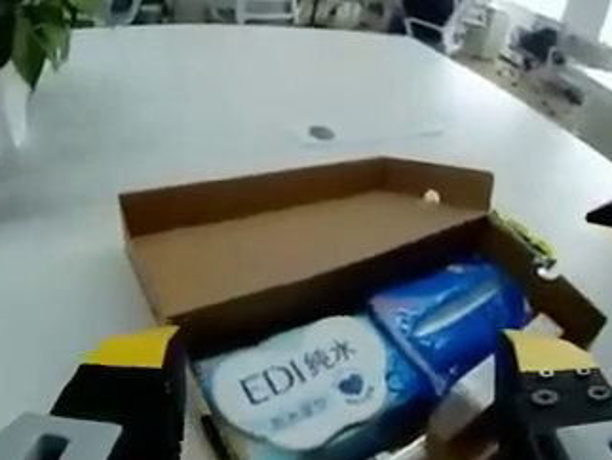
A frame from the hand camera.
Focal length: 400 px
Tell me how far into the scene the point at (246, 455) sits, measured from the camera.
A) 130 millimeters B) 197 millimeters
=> B)
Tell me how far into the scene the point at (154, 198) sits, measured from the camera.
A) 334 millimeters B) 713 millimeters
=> A)
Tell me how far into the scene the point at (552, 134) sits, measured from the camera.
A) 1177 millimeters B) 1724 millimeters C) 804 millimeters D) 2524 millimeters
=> C)
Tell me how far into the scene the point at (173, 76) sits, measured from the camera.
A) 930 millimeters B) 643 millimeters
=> B)
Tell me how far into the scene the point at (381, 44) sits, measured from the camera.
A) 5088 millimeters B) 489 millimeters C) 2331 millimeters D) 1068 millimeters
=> D)
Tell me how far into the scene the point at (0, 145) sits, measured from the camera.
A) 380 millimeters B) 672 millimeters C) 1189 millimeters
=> A)
